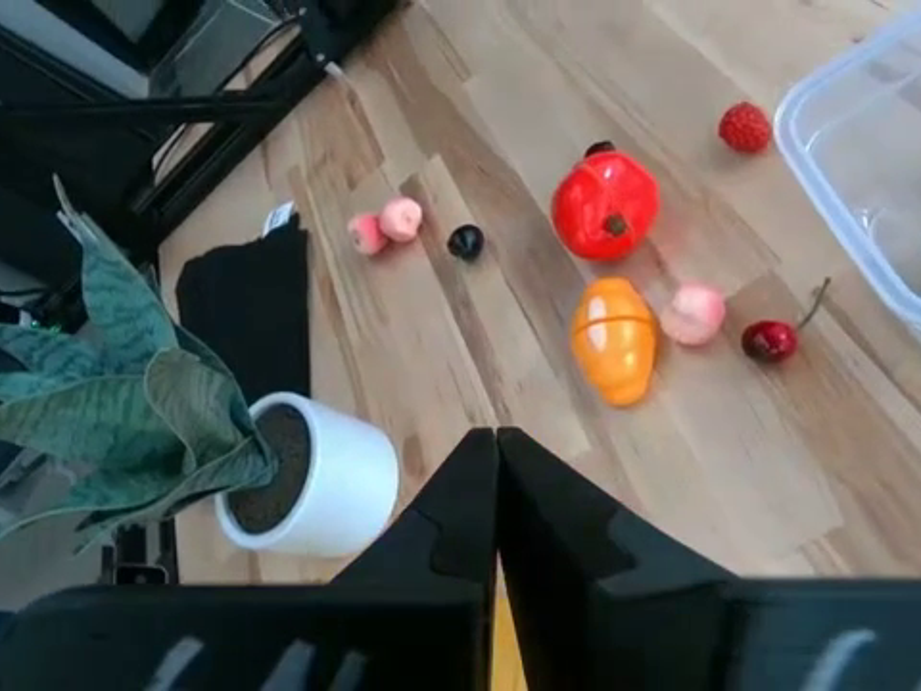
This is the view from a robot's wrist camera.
The cherry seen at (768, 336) is the target; the vertical direction the white pot seen at (334, 521) needs to travel in the image is up.
direction to move the cherry to reach the white pot seen at (334, 521), left or right: left
direction to move the white pot seen at (334, 521) to reach the red fruit seen at (743, 123), left or right: right
Vertical direction in the photo, the white pot seen at (334, 521) to the red fruit seen at (743, 123): up.
